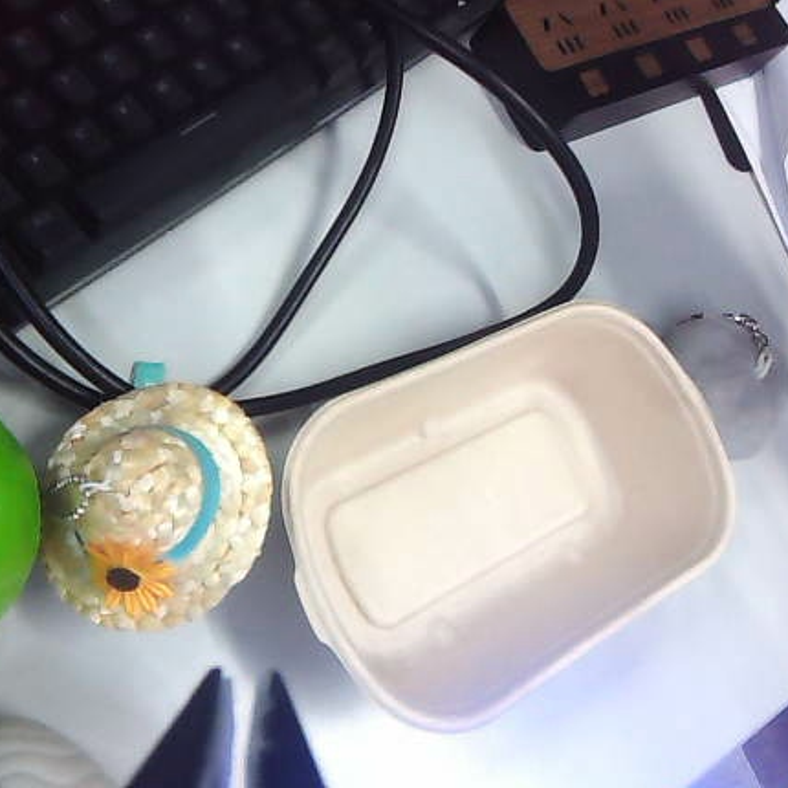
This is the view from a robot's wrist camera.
**Robot hand: nearer to the lunch box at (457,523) or to the power strip?**
the lunch box

